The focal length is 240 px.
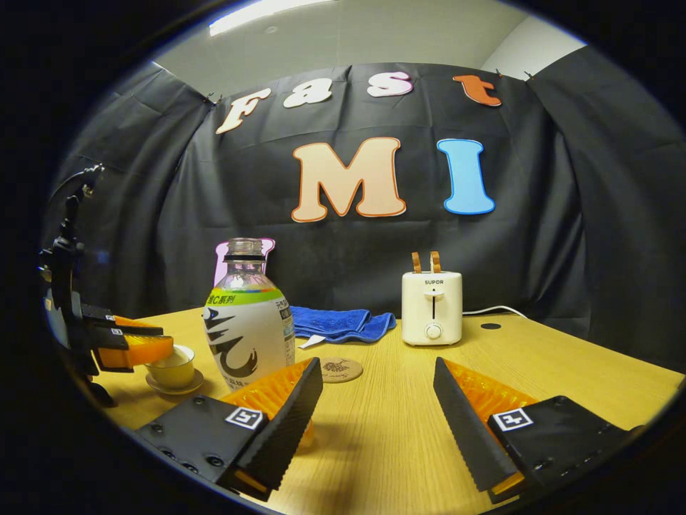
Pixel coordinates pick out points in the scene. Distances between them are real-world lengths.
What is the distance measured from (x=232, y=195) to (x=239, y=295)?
2.855 ft

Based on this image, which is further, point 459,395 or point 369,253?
point 369,253

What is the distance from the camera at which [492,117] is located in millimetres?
600

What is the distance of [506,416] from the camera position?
5.1 centimetres

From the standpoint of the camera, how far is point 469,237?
25.31 inches

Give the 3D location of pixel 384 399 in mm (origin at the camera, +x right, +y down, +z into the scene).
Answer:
(48, 220, 253)

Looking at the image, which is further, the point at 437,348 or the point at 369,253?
the point at 369,253

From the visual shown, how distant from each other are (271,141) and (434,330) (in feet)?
3.13

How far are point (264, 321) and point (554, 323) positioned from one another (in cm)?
83.1

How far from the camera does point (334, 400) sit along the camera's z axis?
10.20 inches

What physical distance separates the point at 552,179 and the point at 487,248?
413mm

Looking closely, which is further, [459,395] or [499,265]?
[499,265]

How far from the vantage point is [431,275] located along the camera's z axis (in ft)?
1.42

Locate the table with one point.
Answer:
(567, 365)

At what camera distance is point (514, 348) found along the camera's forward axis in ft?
1.09

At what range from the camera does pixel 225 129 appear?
88.8 cm

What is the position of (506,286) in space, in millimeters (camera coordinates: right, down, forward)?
(523, 106, 595)

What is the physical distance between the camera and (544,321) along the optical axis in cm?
52.7
